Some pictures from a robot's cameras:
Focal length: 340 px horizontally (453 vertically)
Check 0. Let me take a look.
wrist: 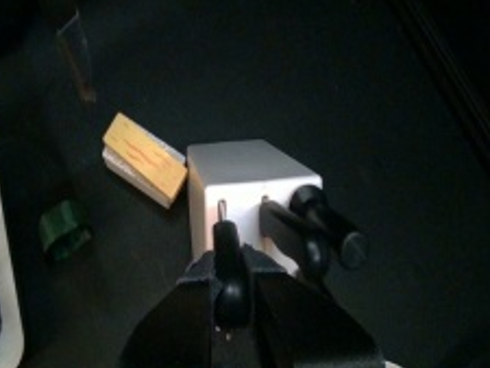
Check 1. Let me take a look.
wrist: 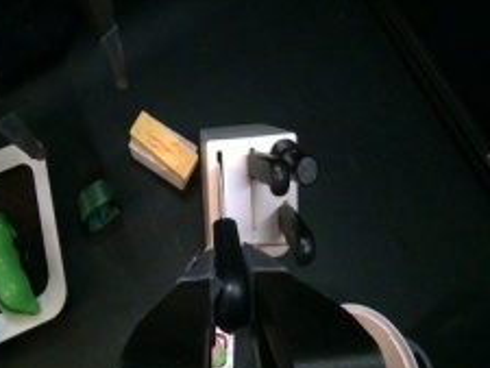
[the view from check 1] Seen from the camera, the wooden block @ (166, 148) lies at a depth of thirty-seven centimetres.
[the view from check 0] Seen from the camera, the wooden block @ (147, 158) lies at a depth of thirty centimetres.
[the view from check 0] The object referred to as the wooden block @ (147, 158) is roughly eight centimetres long.
